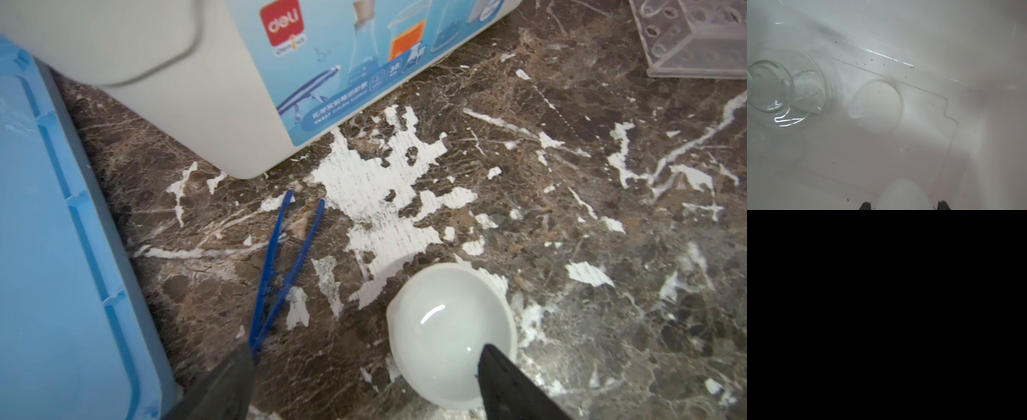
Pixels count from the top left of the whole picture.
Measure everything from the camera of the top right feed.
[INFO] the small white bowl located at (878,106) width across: 6.1 centimeters
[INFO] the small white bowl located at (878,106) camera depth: 18.0 centimeters
